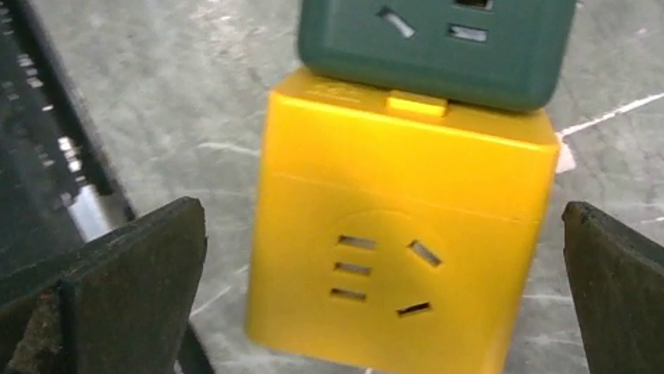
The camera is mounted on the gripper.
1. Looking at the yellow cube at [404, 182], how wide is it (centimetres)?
5.6 centimetres.
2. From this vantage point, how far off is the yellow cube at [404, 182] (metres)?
0.119 metres.
